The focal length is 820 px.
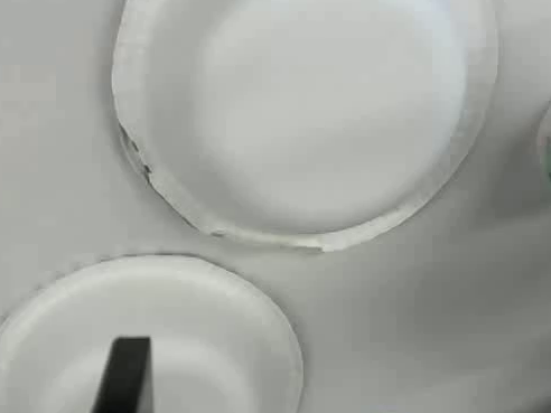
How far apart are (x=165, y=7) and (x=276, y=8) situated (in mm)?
42

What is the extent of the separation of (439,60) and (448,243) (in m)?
0.116

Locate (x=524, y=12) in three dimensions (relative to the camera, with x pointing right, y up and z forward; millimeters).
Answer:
(101, 79, 349)

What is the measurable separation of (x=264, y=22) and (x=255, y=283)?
0.446ft

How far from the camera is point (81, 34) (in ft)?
1.022

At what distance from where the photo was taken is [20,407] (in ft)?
1.171

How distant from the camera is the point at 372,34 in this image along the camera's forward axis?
0.969ft

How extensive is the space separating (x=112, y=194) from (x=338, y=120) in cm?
10.3

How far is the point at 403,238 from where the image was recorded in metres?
0.389

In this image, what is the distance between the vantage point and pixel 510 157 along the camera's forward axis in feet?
1.248

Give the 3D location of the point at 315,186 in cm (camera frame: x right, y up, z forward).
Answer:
(1.5, 0.7, 31.7)

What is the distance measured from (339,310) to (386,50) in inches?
5.81

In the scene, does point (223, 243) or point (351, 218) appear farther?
point (223, 243)

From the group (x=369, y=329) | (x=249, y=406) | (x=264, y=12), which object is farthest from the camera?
(x=369, y=329)

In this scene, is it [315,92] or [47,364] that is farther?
[47,364]

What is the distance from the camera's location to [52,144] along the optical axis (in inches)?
12.96

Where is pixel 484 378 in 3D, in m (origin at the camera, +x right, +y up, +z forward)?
(0.111, -0.093, 0.443)

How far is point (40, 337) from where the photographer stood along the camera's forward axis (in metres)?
0.353

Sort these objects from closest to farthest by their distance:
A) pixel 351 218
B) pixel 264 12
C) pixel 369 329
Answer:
1. pixel 264 12
2. pixel 351 218
3. pixel 369 329

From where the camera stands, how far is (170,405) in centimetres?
35.1

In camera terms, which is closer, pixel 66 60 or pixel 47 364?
pixel 66 60

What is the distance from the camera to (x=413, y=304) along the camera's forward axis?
40.9cm

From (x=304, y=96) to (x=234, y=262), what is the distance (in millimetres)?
103
